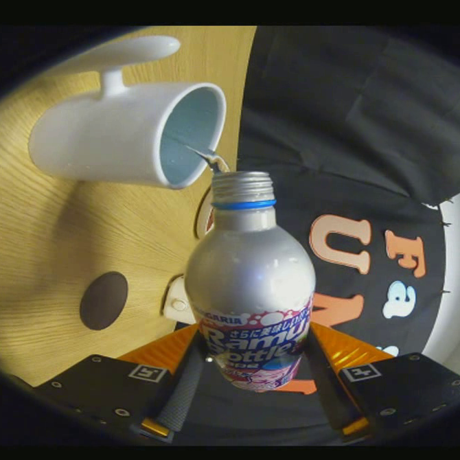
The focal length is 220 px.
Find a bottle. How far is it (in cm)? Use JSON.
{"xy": [251, 279], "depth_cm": 8.9}
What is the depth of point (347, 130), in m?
0.670
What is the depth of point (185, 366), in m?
0.090
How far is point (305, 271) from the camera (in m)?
0.100
